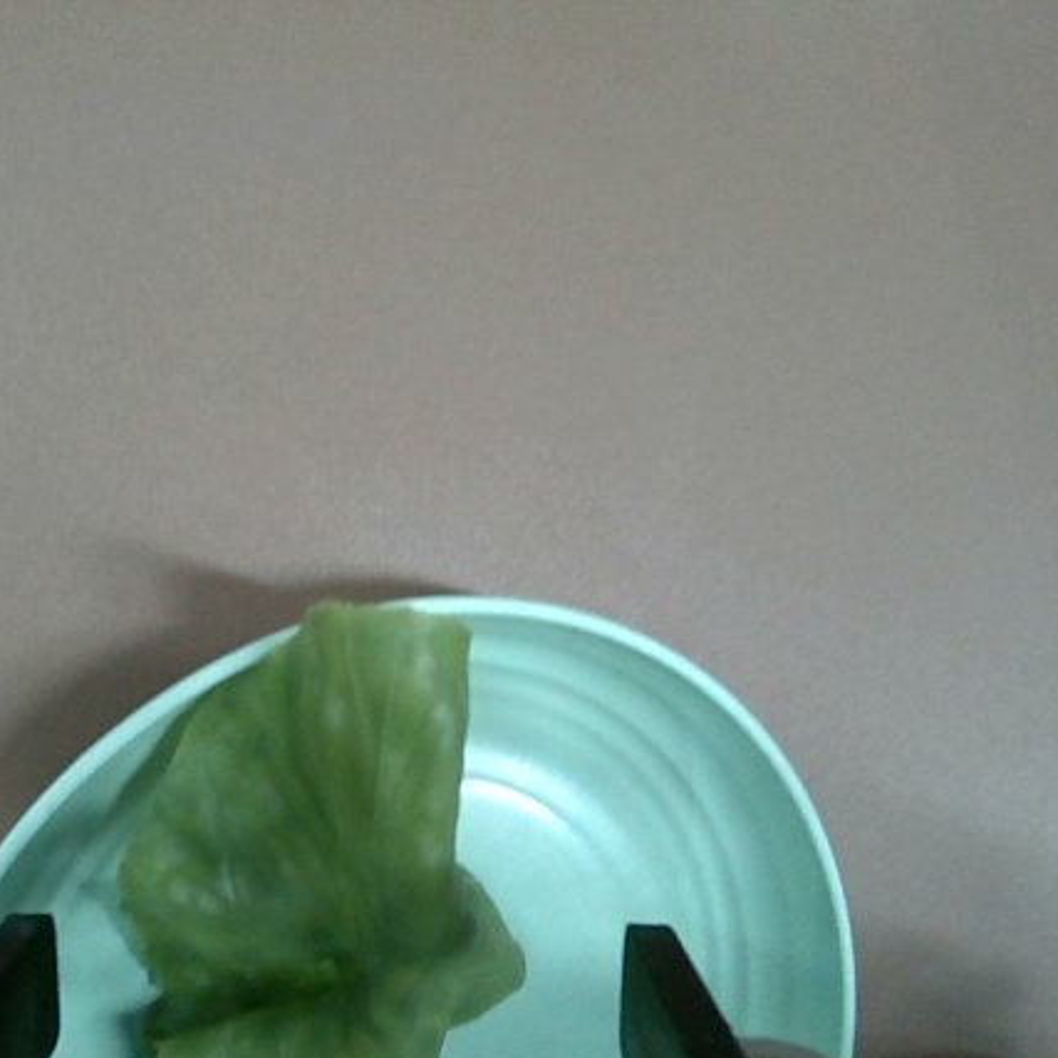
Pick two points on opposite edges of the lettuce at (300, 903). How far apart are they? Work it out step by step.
Real size ≈ 6.0 cm
Opposite edges: (126, 931), (471, 876)
Apparent size = √((471 − 126)² + (931 − 876)²) = 349 px
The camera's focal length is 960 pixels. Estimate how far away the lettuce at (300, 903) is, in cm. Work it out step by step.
Depth = focal length × real size ÷ apparent size = 960 × 6.0 ÷ 349 = 16.5 cm
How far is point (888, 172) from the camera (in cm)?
23.1
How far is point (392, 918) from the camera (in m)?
0.158
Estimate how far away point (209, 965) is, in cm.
16.8
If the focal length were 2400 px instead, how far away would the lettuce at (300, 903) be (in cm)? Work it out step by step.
Depth = focal length × real size ÷ apparent size = 2400 × 6.0 ÷ 349 = 41.3 cm
